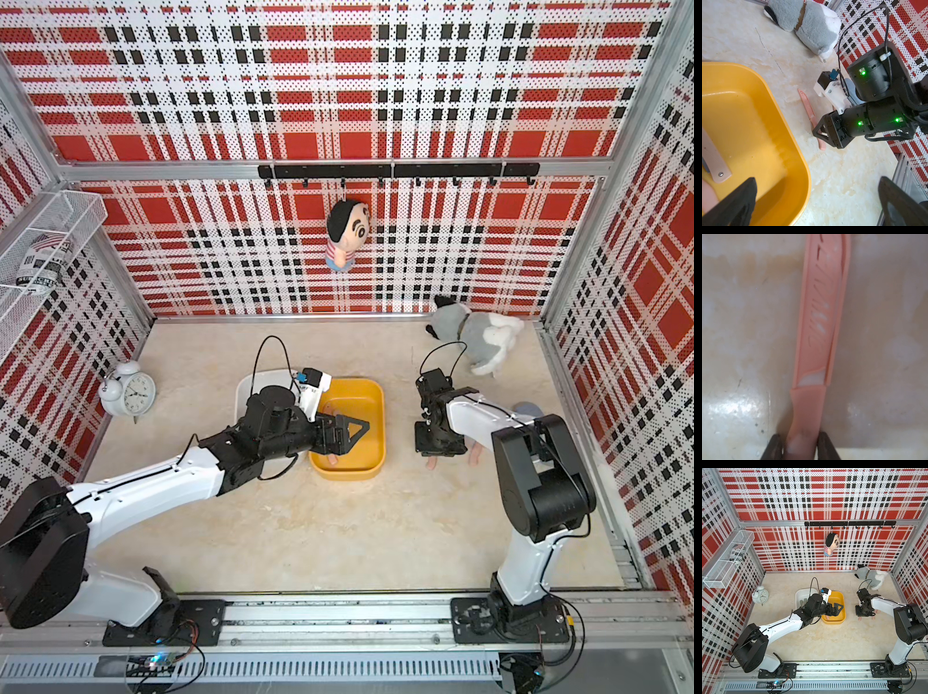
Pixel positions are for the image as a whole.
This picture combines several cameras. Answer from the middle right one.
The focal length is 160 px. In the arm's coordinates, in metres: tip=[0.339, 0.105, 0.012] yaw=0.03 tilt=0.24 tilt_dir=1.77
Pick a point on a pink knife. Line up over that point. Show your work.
Pink knife: at (818, 316)
Going straight down, the gripper lands at: (797, 447)
Offset right in the picture ~ 0.010 m
Offset up in the picture ~ 0.072 m
Picture right, in the arm's axes = (cos(yaw), sin(yaw)) = (cos(0.03), sin(0.03)) = (1.000, 0.030)
Picture up, in the arm's axes = (-sin(yaw), cos(yaw)) = (-0.030, 1.000)
Move = offset right * picture right + offset up * picture up = 0.010 * (1.000, 0.030) + 0.072 * (-0.030, 1.000) = (0.008, 0.072) m
Goal = tip + move = (0.339, 0.105) + (0.008, 0.072) = (0.347, 0.177) m
Length of the move = sqrt(0.008**2 + 0.072**2) = 0.072 m
Lined up before moving (within 0.02 m)? 0.072 >= 0.02, so no
